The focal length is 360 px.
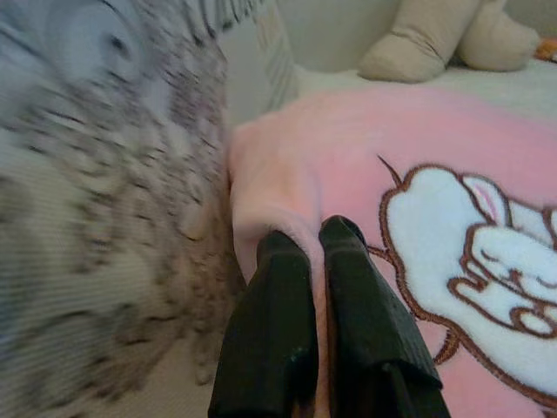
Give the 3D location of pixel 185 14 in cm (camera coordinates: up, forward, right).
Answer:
(12.0, 21.3, -5.9)

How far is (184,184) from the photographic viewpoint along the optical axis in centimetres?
17.5

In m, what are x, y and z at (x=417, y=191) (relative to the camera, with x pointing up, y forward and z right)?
(0.007, 0.131, 0.050)

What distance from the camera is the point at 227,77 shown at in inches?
11.49

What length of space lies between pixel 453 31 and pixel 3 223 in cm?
103.2

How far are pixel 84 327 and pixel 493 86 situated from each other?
0.991 meters

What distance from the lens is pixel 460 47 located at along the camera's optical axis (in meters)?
0.940

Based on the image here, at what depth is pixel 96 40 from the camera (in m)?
0.130

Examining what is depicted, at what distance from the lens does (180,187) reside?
17.1 centimetres

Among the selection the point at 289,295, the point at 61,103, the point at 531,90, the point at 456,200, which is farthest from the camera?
the point at 531,90

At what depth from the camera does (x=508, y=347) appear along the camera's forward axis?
0.097 meters

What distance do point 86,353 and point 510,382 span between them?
0.375ft

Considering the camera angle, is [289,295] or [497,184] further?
[497,184]

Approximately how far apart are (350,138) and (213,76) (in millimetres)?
140

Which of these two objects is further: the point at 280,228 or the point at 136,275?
the point at 136,275

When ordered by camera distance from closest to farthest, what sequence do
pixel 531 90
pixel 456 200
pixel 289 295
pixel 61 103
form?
pixel 289 295 < pixel 61 103 < pixel 456 200 < pixel 531 90

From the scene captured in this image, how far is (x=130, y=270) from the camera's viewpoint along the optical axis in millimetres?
119

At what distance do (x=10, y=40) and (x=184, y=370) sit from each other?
127mm

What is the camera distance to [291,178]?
4.90 inches

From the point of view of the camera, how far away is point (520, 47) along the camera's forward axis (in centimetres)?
88.0

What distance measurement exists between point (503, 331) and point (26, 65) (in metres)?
0.157

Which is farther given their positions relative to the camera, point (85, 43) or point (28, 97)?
point (85, 43)

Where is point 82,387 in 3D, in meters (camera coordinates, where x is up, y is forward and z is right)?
(-0.048, 0.096, -0.055)
